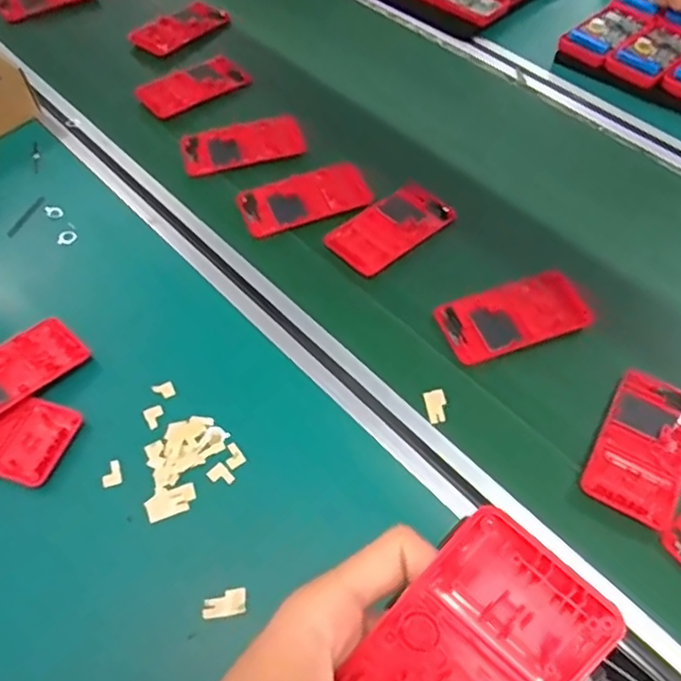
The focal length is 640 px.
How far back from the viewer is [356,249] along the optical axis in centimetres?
56.9

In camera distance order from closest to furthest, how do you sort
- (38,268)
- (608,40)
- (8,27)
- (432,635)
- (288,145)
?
1. (432,635)
2. (38,268)
3. (288,145)
4. (608,40)
5. (8,27)

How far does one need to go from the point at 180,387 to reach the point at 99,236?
18.9 cm

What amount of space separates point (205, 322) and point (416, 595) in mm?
500

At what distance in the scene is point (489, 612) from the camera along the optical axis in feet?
0.754

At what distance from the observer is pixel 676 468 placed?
0.461 m

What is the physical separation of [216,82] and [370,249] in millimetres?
307

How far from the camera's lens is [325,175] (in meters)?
0.633

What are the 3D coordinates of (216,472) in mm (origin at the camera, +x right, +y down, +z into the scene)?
(-90, 95, 462)

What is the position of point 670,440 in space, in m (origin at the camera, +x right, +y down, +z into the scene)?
(0.242, 0.073, 0.467)

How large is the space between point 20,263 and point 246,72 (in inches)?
13.19

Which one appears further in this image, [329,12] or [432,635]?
[329,12]

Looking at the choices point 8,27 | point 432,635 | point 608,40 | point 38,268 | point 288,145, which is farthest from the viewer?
point 8,27

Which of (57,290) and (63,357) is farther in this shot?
(57,290)

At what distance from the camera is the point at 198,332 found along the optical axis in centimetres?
67.9

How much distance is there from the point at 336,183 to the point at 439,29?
335 mm

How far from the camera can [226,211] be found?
642 millimetres

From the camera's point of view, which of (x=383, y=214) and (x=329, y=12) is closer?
(x=383, y=214)

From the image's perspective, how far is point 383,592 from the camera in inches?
9.72

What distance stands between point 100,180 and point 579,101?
1.770 ft

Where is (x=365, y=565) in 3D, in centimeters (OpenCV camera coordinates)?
(0.9, 8.7, 24.6)

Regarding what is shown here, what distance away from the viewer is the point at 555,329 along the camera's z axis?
1.753ft

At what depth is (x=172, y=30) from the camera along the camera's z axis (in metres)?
0.797
